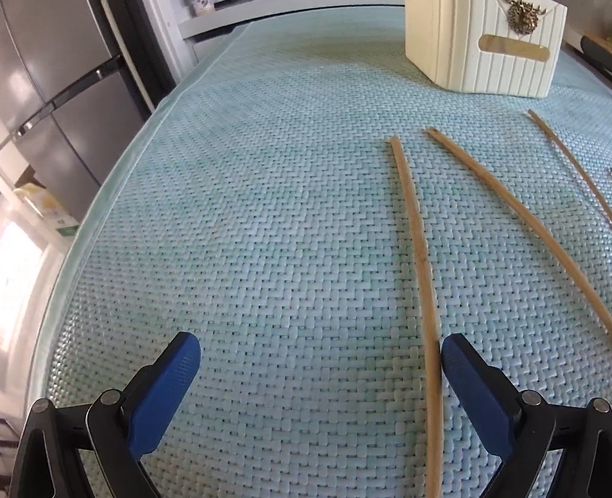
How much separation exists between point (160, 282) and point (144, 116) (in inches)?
31.24

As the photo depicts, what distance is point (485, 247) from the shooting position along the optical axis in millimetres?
132

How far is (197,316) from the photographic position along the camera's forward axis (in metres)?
0.139

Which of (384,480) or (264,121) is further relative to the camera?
(264,121)

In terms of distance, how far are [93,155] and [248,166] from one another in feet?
3.371

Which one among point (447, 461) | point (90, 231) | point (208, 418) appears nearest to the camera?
point (447, 461)

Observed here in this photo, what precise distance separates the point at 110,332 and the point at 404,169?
20.8cm

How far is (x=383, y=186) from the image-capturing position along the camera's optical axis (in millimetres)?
167

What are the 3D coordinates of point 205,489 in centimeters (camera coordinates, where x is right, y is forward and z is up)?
(-4.5, 8.8, -10.4)

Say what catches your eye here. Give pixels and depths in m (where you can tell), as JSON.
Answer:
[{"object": "light blue woven mat", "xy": [274, 223], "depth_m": 0.166}, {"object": "fridge", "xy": [25, 58]}, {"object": "cream utensil holder", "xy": [481, 31], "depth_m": 0.163}]

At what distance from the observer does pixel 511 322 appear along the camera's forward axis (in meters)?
0.108

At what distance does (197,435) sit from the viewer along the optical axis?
10.4 centimetres

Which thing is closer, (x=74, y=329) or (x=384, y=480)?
(x=384, y=480)

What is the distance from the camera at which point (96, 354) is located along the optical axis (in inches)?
5.25

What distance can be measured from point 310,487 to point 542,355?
0.117m

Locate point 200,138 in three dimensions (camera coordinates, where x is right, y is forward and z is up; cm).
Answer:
(-9.7, 23.9, 10.0)

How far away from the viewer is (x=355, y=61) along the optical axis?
28.5 centimetres

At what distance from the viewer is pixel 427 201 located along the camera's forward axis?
15.5 cm
